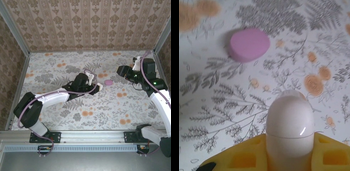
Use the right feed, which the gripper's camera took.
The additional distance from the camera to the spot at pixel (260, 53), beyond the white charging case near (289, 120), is 16.5 centimeters.
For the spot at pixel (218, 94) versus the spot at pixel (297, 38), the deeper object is the spot at pixel (297, 38).
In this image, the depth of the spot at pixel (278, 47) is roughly 27.6 centimeters.
